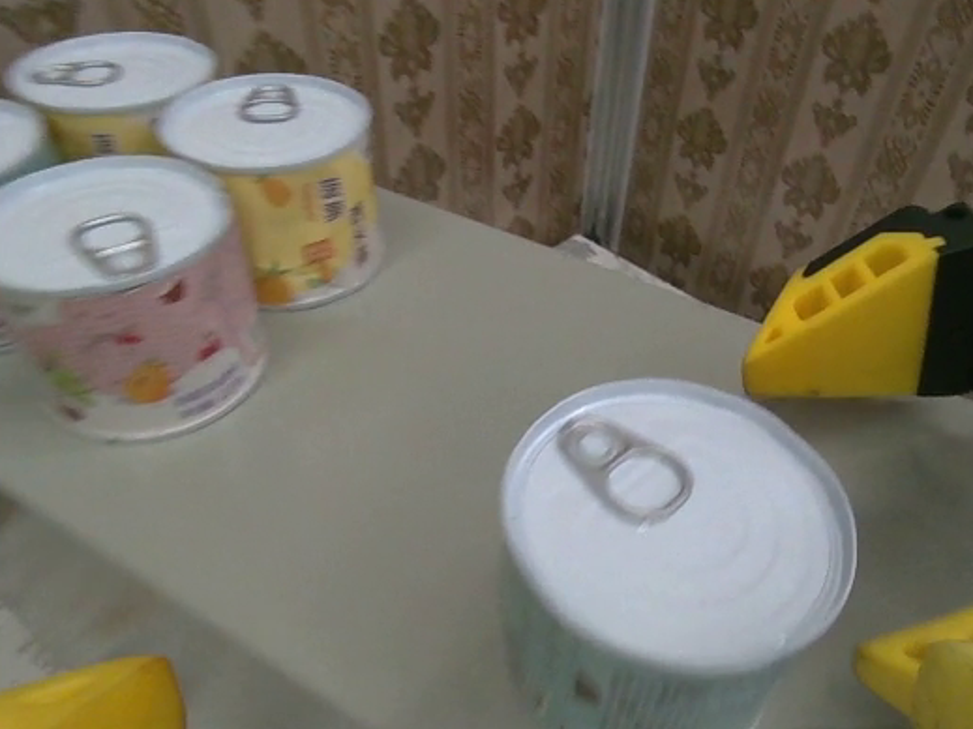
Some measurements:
Q1. To get the tool pointing straight at the yellow pineapple can near <284, 137>, which way do I go and by how much? Write numbers in words.
A1. Left: nine centimetres, then up: five centimetres.

